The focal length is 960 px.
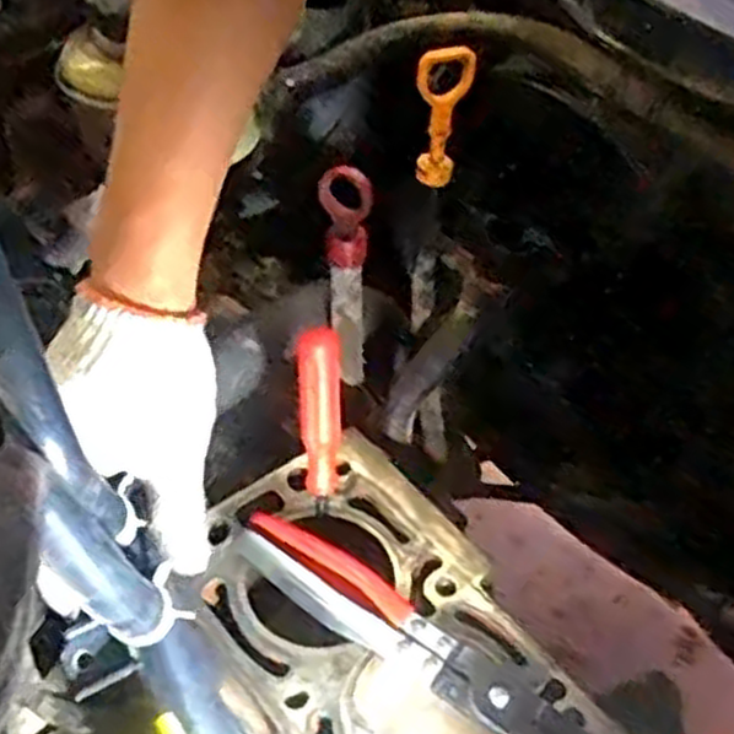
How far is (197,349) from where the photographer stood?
0.470 metres

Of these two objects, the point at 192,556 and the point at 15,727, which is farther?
the point at 15,727

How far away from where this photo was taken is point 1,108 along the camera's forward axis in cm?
59.9

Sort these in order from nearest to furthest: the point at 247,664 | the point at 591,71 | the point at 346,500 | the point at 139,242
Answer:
1. the point at 139,242
2. the point at 247,664
3. the point at 346,500
4. the point at 591,71

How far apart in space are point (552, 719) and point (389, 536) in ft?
0.435

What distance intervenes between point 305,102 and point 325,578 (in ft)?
1.137

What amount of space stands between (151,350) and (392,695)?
21.0 cm

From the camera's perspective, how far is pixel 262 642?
1.673 feet

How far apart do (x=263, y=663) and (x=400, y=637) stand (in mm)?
74

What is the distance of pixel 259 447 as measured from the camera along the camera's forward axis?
24.58 inches

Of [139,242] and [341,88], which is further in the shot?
[341,88]

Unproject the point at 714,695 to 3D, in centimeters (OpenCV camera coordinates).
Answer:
(37.7, 35.5, 104.2)

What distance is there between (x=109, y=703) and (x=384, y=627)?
0.175 metres

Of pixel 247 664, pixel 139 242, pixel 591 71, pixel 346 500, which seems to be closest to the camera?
pixel 139 242

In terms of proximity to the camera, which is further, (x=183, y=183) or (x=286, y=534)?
(x=286, y=534)

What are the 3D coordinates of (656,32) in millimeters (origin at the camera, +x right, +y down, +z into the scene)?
(191, -222, 630)

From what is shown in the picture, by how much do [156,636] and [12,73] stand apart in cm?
36.7

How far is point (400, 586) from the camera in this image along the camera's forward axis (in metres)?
0.530

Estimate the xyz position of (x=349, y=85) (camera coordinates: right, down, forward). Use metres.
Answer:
(-0.013, -0.202, 0.686)

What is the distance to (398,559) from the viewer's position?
21.37 inches

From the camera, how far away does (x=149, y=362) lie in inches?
18.08

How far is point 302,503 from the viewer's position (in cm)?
56.1

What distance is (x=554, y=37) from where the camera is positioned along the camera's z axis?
65.4 centimetres
